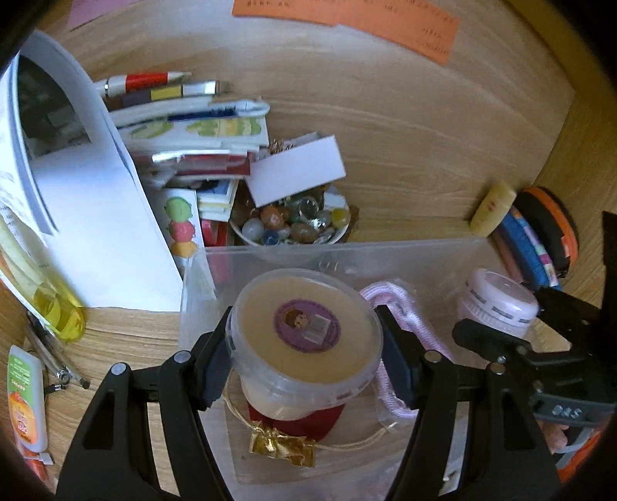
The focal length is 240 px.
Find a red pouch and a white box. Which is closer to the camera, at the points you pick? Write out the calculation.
Red pouch: pixel (328, 420), depth ≈ 12.8 cm
White box: pixel (297, 169), depth ≈ 16.3 cm
Depths: 12.8 < 16.3
Closer to the camera: red pouch
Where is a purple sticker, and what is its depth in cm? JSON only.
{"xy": [304, 328], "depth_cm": 8.9}
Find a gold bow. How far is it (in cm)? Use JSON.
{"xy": [281, 445], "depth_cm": 10.9}
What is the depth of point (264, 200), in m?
0.172
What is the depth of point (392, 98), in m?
0.190
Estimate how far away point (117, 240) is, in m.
0.111
